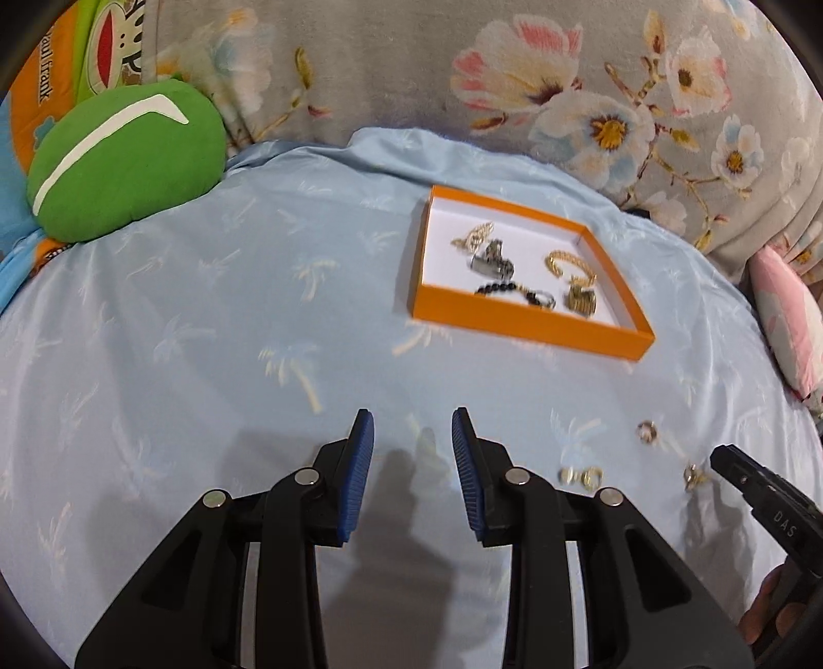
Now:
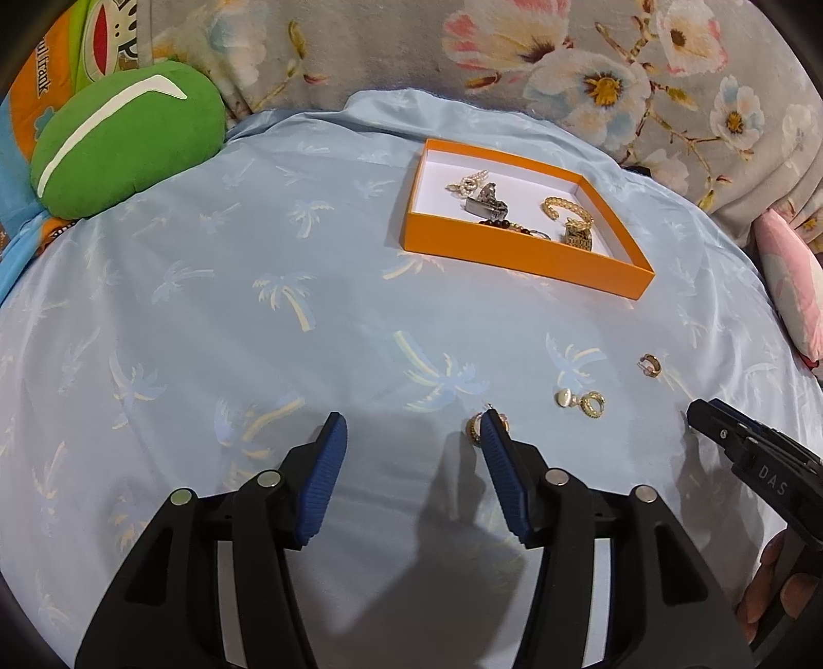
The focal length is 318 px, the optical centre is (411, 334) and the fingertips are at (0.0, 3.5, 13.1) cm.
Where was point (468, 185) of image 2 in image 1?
[475, 239]
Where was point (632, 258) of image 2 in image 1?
[633, 318]
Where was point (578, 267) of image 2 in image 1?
[582, 335]
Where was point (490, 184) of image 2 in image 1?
[497, 241]
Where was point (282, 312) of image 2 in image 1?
[290, 390]
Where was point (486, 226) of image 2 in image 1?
[495, 296]
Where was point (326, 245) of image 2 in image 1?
[332, 310]
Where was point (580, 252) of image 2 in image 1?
[585, 321]
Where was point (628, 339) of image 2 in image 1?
[627, 406]
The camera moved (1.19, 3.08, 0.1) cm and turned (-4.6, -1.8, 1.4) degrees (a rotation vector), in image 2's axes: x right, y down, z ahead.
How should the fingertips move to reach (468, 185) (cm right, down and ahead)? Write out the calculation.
Match in image 1: (475, 239)
Lens distortion: too large to triangulate
Depth ~ 29.6 cm
Right of the camera ~ 5.9 cm
Down from the camera ~ -15.3 cm
From the fingertips = (right, down, depth) - fingertips = (5.9, -15.3, 29.6) - (0.0, 3.5, 13.1) = (5.9, -18.8, 16.5) cm
Is that point where the fingertips would close? no
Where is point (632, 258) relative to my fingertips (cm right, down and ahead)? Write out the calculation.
Match in image 1: (633, 318)
Lens distortion: too large to triangulate
Depth ~ 23.4 cm
Right of the camera ~ 20.3 cm
Down from the camera ~ -6.9 cm
From the fingertips = (right, down, depth) - fingertips = (20.3, -6.9, 23.4) - (0.0, 3.5, 13.1) = (20.3, -10.4, 10.3) cm
Is that point where the fingertips would close? no
